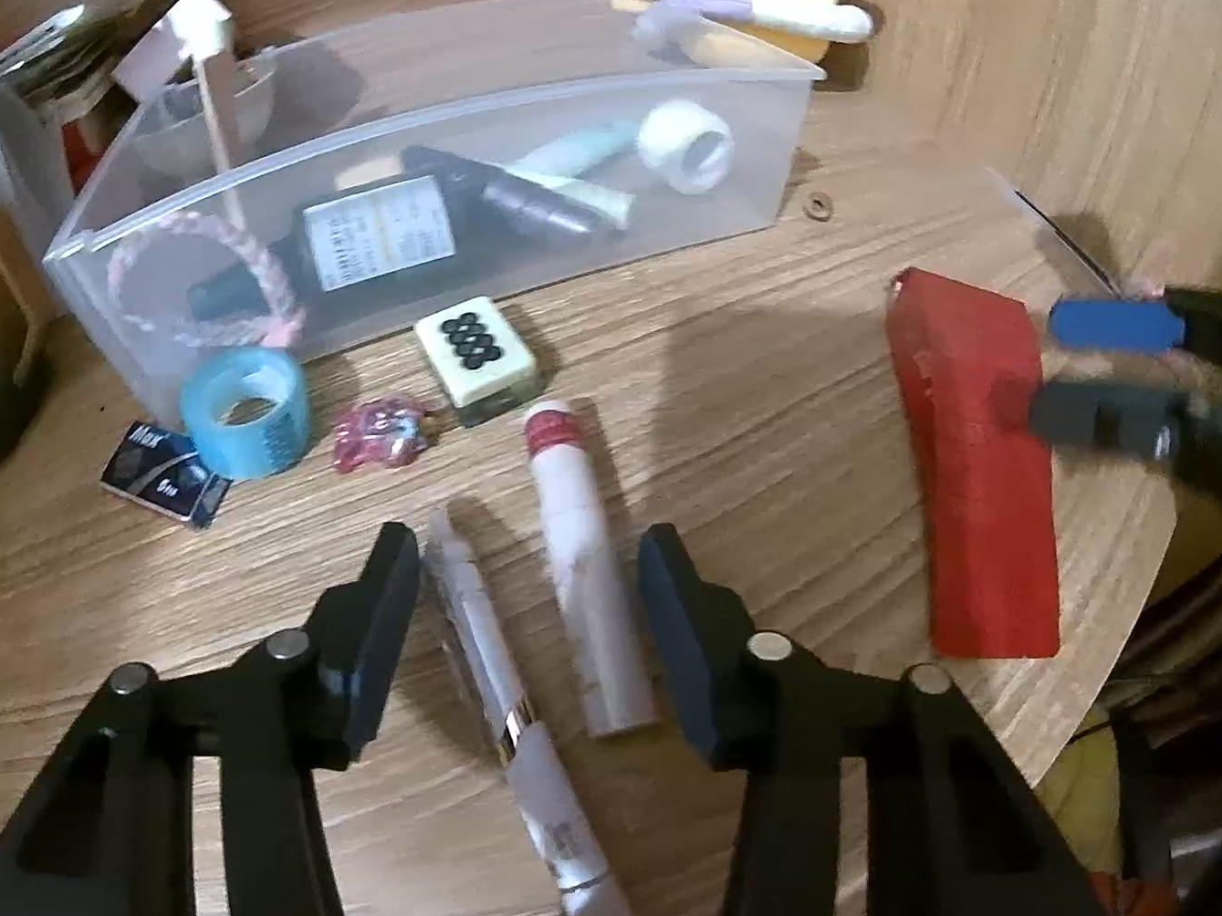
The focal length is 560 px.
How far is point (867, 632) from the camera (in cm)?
11.2
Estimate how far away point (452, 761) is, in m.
0.103
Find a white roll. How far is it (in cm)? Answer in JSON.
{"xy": [685, 142], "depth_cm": 16.9}
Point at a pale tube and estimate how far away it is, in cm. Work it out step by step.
Position in the image: (594, 604)
Opposite edges: (550, 574), (616, 558)
Span in the image = √((616 − 550)² + (574 − 558)²) = 68 px
True span ≈ 1.5 cm
Distance from the camera = focal length × true span ÷ span in the image = 560 × 1.5 ÷ 68 = 12.4 cm
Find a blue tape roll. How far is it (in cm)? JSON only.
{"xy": [245, 406], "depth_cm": 17.1}
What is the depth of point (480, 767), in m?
0.102
